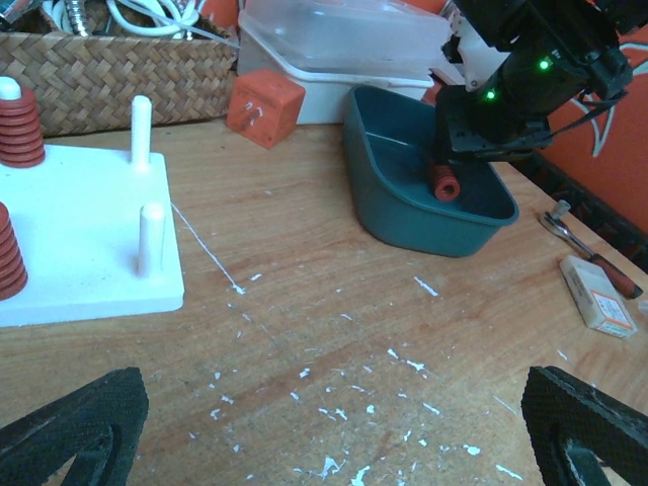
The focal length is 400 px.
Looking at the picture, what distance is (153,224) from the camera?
221 mm

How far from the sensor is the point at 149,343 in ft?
0.790

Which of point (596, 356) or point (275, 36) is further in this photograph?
point (275, 36)

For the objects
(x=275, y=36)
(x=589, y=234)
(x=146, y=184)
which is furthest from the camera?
(x=589, y=234)

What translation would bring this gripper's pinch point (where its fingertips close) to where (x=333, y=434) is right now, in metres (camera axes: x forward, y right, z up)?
(0.144, 0.001, -0.080)

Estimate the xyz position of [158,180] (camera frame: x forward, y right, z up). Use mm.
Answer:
(323, -142, 55)

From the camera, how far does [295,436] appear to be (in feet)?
0.757

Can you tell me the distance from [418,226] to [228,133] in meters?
0.235

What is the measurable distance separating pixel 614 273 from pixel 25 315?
1.895 ft

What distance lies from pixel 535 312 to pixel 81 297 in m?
0.389

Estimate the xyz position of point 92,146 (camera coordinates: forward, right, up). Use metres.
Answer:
(0.346, -0.211, 0.090)

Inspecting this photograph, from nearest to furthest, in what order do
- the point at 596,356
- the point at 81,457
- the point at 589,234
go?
the point at 81,457 → the point at 596,356 → the point at 589,234

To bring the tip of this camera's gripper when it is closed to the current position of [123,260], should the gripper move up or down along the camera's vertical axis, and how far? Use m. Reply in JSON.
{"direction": "up", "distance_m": 0.025}

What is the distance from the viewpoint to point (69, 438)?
7.0cm

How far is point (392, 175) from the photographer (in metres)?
0.487

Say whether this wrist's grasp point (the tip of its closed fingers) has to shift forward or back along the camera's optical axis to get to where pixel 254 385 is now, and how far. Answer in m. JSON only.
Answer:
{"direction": "forward", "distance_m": 0.150}

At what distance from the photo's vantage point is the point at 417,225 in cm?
36.1

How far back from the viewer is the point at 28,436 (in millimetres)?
62

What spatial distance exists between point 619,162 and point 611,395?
436 mm

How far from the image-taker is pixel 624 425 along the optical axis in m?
0.063

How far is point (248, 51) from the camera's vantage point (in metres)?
0.499

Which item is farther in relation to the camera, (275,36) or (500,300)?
(275,36)

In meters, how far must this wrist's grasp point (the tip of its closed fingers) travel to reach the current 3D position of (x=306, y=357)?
0.181

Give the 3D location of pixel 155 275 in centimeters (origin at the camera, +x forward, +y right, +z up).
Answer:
(25.7, -11.5, -1.8)

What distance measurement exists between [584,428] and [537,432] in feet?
0.061

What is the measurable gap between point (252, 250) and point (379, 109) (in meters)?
0.297

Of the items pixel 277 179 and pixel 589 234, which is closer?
pixel 277 179
